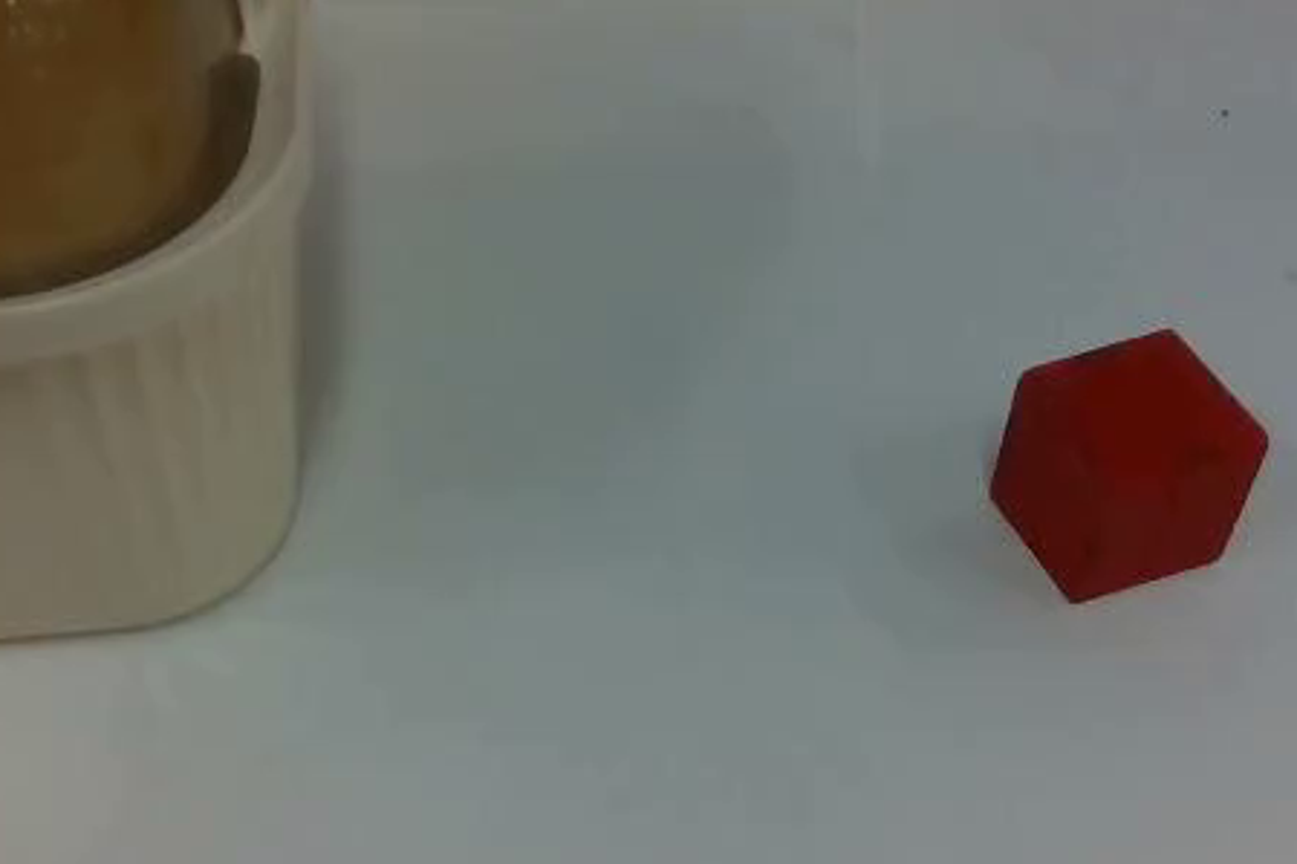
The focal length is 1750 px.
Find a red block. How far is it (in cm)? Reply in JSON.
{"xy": [1130, 463], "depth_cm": 47.6}
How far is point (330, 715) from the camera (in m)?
0.487
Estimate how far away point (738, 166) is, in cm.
65.3
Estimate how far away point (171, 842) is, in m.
0.460
